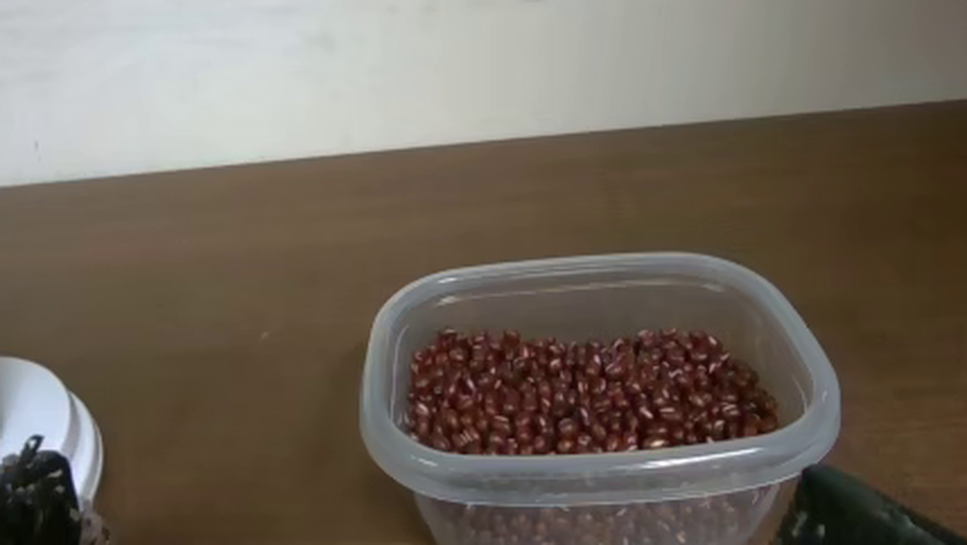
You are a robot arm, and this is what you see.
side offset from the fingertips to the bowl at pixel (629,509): right 0.061 m
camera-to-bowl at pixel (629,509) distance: 0.237 m
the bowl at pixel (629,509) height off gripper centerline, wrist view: down 0.110 m
